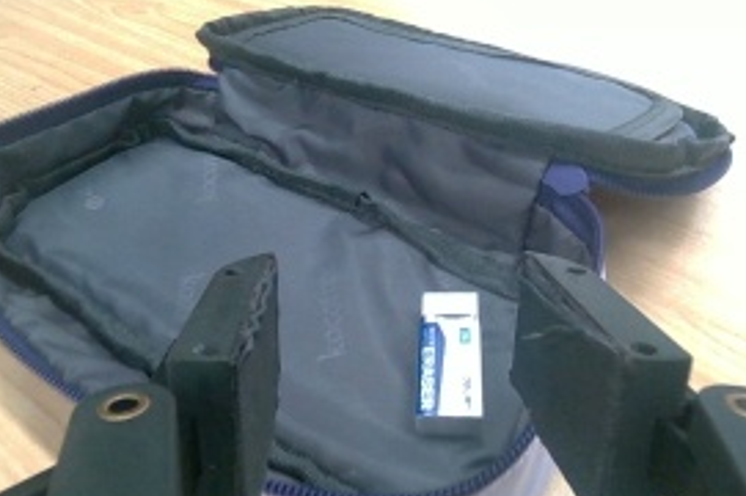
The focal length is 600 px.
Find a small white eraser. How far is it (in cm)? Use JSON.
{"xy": [450, 354], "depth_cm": 17.0}
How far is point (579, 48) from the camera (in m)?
0.30
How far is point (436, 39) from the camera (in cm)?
29.0
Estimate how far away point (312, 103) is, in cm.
24.2
